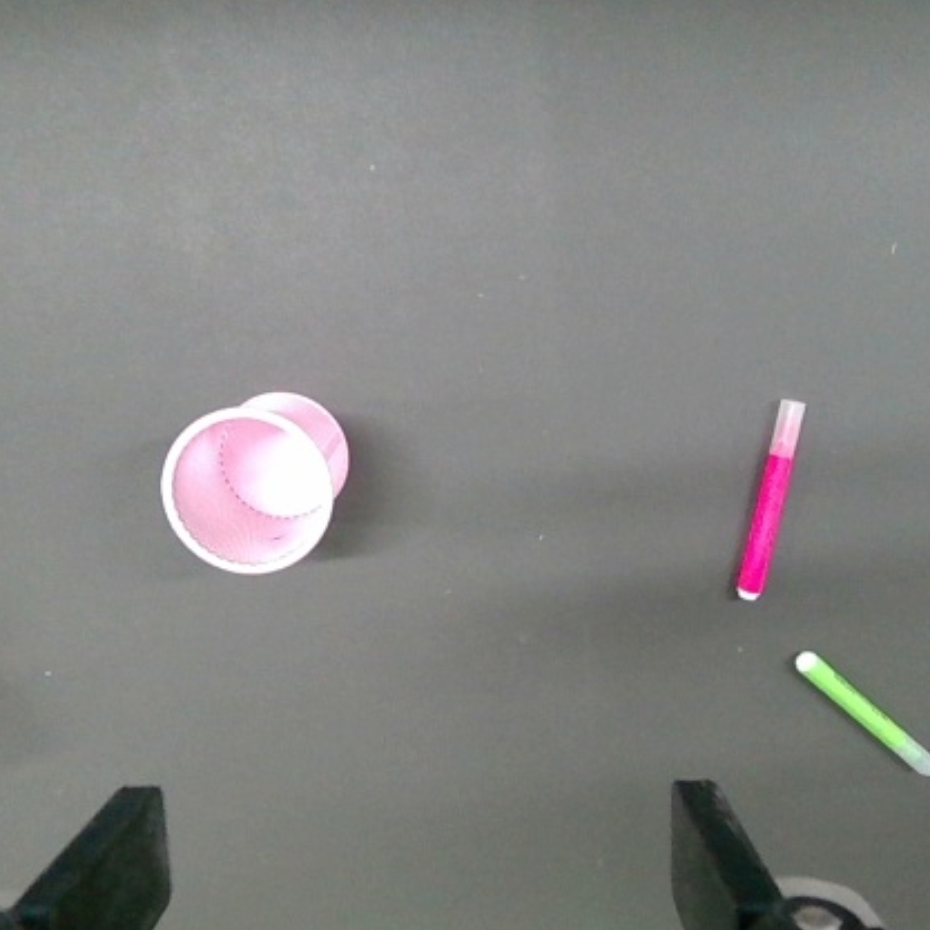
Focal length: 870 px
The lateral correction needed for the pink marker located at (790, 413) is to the right.
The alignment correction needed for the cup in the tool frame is 0.130m to the left and 0.052m up.
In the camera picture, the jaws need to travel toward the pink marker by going up.
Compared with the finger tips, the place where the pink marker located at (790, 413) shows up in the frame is higher.
